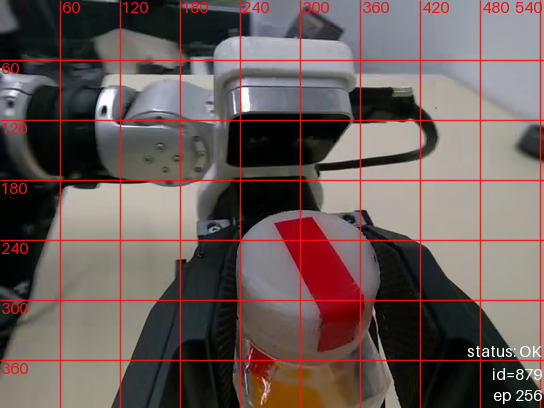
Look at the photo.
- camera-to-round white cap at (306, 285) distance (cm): 7.9
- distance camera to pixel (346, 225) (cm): 9.6
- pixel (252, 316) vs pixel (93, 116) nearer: pixel (252, 316)
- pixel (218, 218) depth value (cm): 15.5
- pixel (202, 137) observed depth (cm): 18.8
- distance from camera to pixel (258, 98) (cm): 10.2
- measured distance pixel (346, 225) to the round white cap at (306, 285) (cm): 2.6
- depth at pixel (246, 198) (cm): 14.4
